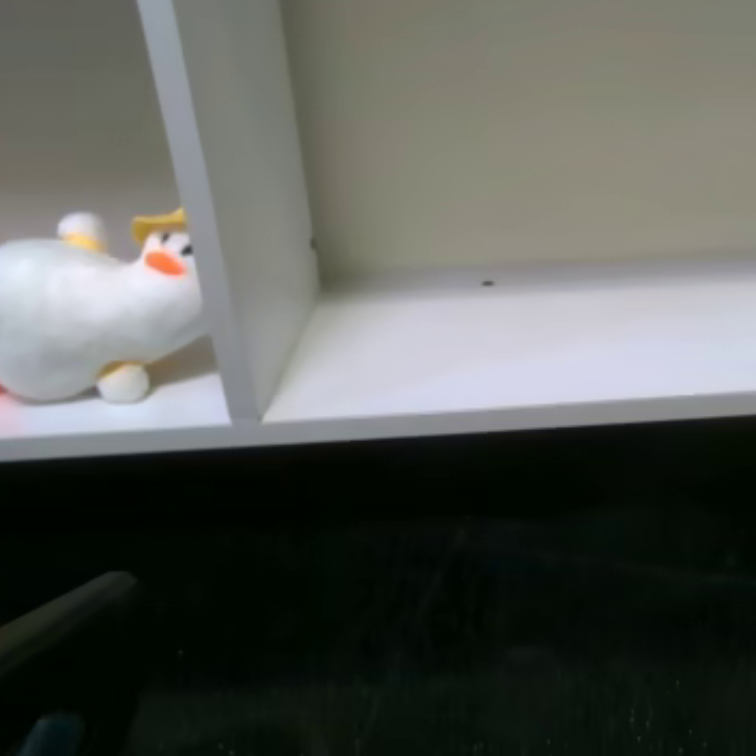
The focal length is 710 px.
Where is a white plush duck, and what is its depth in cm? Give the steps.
Position in the image: (71, 316)
Edge pixels: (26, 242), (35, 401)
Span in pixels = √((35 - 26)² + (401 - 242)²) = 159 px
Real span ≈ 7.5 cm
Distance from the camera = focal length · real span / span in pixels = 710 · 7.5 / 159 = 33.5 cm
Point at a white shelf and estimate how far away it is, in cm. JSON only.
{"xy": [703, 336], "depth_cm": 37.7}
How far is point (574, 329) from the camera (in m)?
0.389
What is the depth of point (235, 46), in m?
0.314
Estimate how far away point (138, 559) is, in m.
0.372
